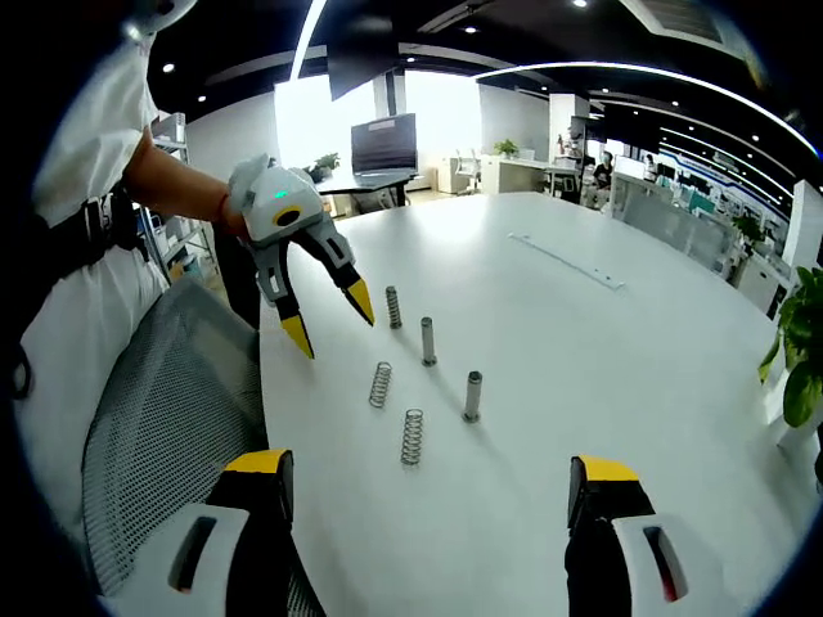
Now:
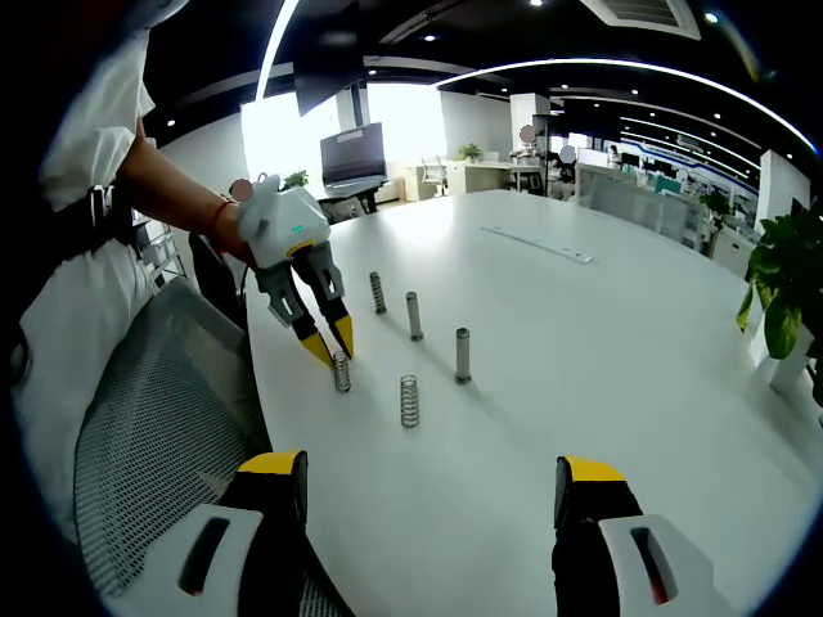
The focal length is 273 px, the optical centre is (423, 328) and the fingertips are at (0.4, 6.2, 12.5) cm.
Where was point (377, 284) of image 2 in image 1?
[393, 299]
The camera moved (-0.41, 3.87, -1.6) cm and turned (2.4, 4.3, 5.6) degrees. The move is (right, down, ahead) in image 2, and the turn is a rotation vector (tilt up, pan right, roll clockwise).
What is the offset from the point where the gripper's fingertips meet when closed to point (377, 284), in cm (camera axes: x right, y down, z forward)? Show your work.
In image 1: (393, 299)
Lens distortion: small
Corrected for the turn = (393, 299) rotated by (-2.4, -4.3, -5.6) degrees = (370, 314)
Shift in y = 314 − 284 = 30 px
Pixels from centre = 314 − 328 = -14 px
Depth = (focal length × move down − pixels from centre × move ahead) / shift = (273 × 3.87 − (-14) × (-1.6)) / 30 = (1056.51 − 22.4) / 30 = 1034.11 / 30 = 34.5 cm
Right of the camera ≈ -6.0 cm
Down from the camera ≈ -5.7 cm
Offset = (right, down, depth) − fingertips = (-6.0, -5.7, 34.5) − (0.4, 6.2, 12.5) = (-6.4, -11.9, 22.0) cm
Between the fingers? no
